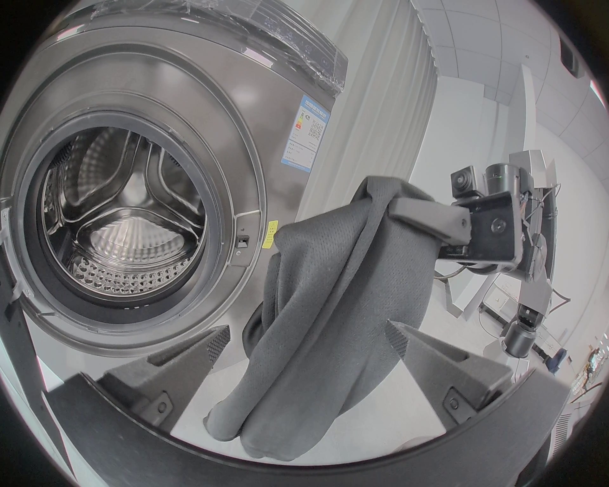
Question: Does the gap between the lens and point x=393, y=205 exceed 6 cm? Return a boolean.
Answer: true

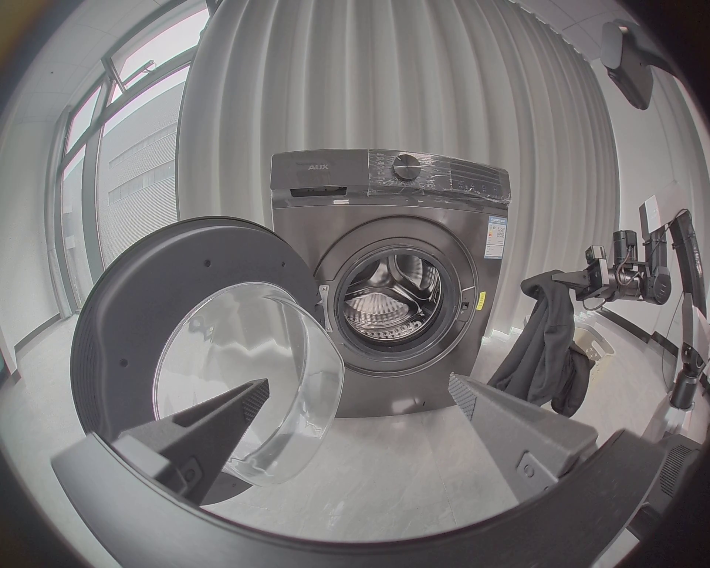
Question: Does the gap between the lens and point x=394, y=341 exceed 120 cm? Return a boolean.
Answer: false

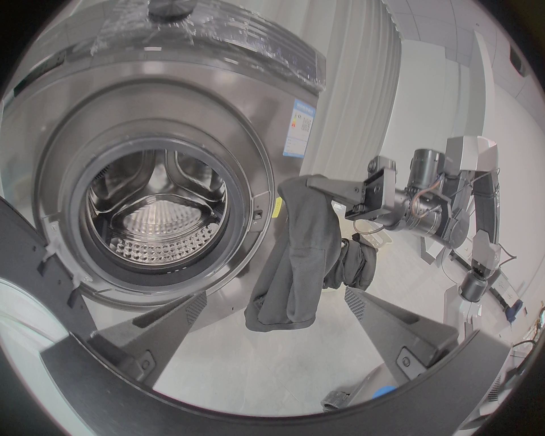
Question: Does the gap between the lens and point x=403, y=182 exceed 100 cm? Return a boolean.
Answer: true

